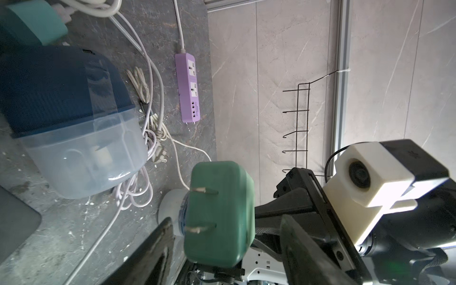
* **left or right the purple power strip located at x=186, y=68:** Left
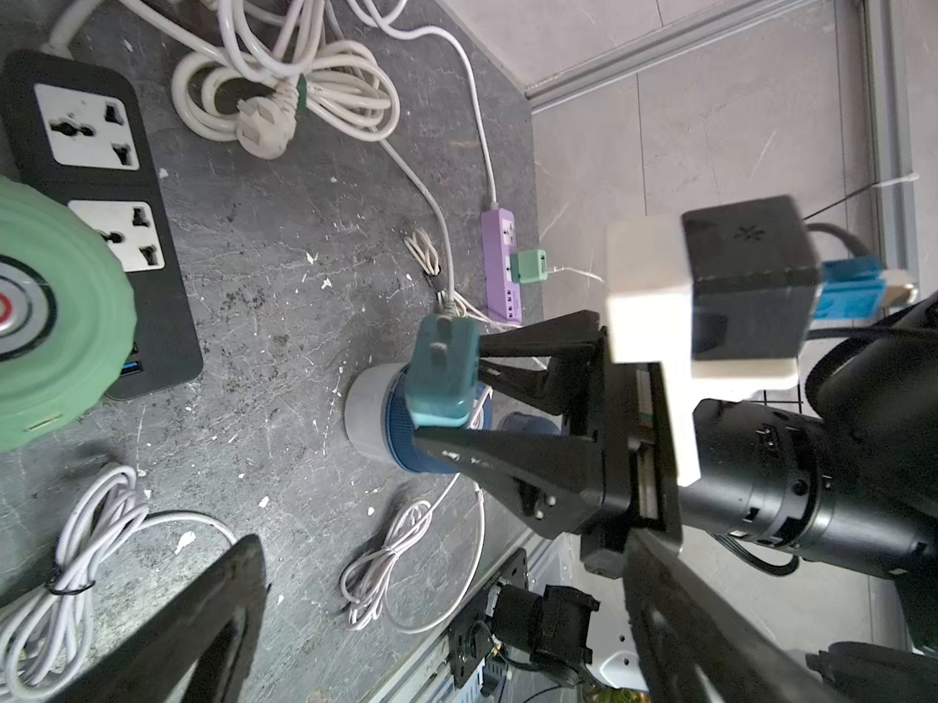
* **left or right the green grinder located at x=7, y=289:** Left
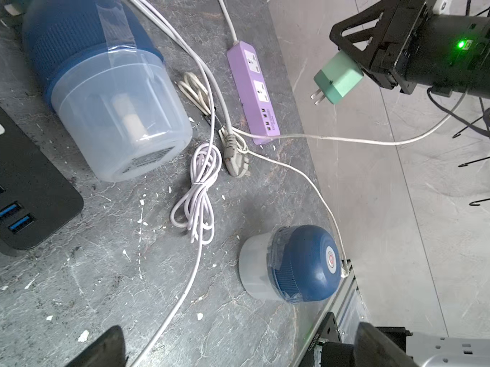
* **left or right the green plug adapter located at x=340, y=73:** Right
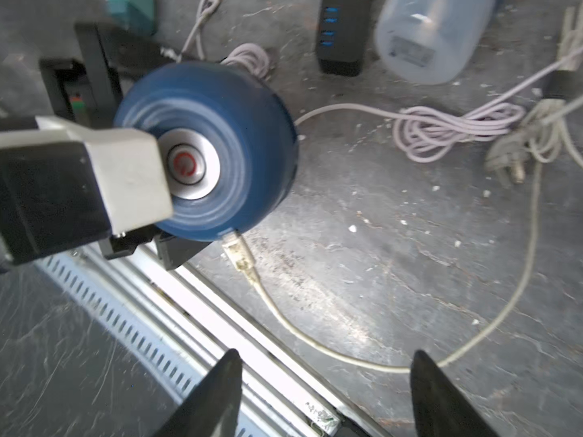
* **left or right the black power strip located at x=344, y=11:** Right
